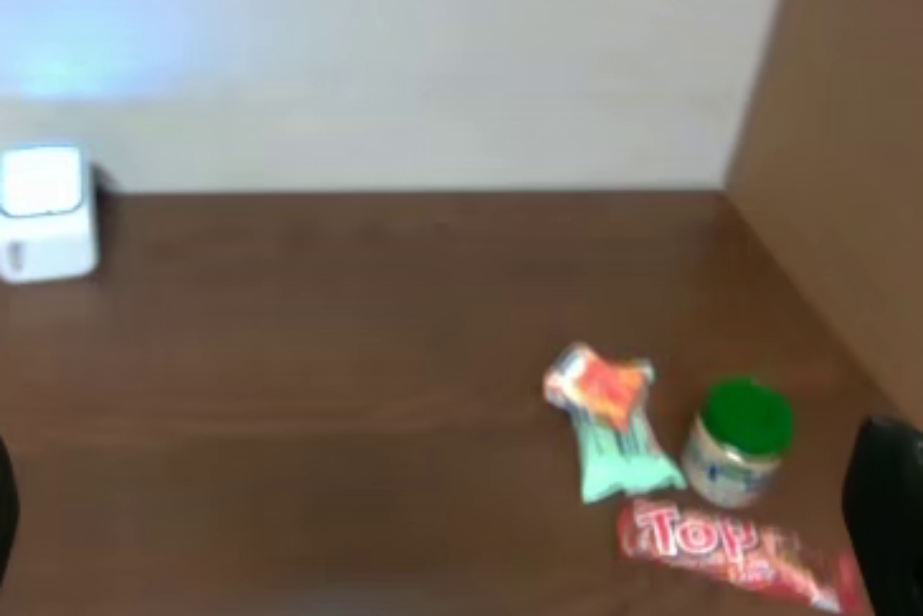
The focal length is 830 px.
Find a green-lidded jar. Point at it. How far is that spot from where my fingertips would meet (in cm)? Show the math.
Where the fingertips would meet: at (416, 491), depth ~ 9.5 cm
Green-lidded jar: at (739, 444), depth ~ 62.3 cm
Ahead = object depth - fingertip depth = 62.3 - 9.5 = 52.8 cm
Right of the fingertips ~ 24.4 cm
Down from the fingertips ~ 16.0 cm
Straight-line distance = sqrt(ahead**2 + right**2 + down**2) = sqrt(52.8**2 + 24.4**2 + 16.0**2) = 60.3 cm
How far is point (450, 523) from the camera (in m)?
0.62
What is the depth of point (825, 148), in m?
0.87
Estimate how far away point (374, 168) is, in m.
0.96
